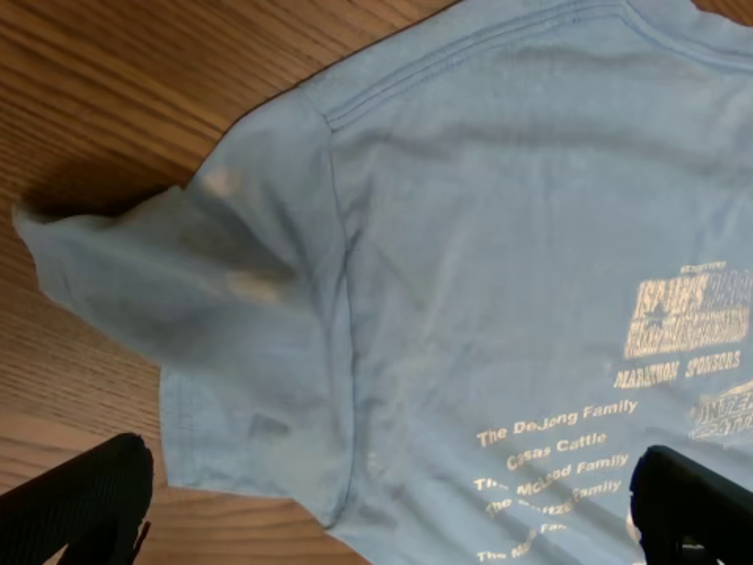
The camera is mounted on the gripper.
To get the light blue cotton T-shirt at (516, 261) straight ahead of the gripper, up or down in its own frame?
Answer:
It's down in the gripper's frame.
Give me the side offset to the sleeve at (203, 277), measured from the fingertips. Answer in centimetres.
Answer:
Just about 8.7 centimetres to the left.
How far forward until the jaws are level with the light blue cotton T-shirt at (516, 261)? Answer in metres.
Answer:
Looks like 0.177 metres.
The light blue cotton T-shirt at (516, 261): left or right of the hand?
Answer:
Pretty sure it's right.
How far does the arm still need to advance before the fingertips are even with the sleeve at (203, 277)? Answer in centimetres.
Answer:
About 13.8 centimetres along the axis.
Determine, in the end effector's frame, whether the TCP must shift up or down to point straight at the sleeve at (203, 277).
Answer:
You'd move down.
